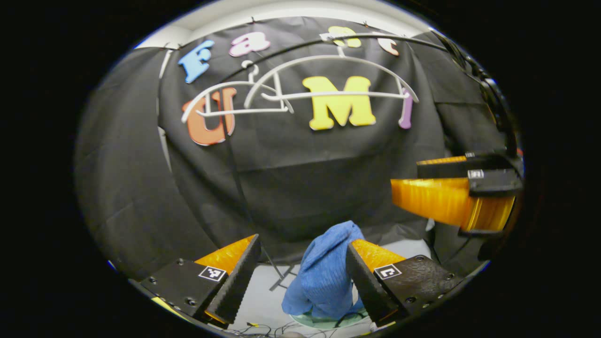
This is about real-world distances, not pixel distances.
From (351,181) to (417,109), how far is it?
0.630 metres

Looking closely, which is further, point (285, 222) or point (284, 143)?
point (285, 222)

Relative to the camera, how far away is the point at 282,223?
81.9cm

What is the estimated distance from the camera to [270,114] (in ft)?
1.969

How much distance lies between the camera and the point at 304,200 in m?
0.764

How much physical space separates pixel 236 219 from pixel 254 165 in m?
0.432

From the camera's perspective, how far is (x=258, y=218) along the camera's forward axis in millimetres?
799

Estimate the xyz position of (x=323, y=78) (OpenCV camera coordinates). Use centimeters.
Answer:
(11.0, -47.6, 53.8)

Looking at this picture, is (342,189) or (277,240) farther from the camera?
(277,240)

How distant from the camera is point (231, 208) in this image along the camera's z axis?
0.791m

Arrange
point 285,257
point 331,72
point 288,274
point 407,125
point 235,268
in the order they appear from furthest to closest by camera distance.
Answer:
point 285,257 > point 288,274 > point 407,125 > point 331,72 > point 235,268

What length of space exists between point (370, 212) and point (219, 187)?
925mm

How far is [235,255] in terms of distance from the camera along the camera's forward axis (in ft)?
0.298

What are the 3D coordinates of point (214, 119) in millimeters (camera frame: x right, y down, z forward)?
(-396, -285, 589)

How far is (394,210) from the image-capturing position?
896mm

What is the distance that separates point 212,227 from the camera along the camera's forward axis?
83.5 centimetres

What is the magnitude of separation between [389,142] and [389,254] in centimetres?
76.9

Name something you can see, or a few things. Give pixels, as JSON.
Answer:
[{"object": "blue garment", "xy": [324, 276]}]
